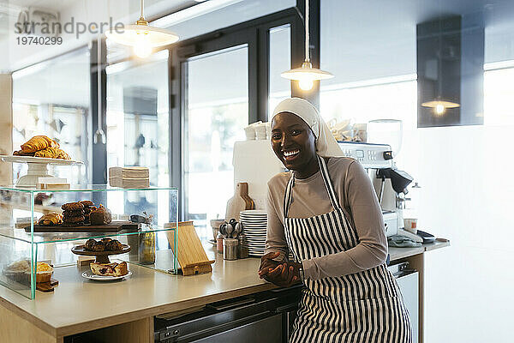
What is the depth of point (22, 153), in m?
1.97
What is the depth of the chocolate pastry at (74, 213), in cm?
182.6
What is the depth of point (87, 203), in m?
1.88
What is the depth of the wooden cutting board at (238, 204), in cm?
269.7
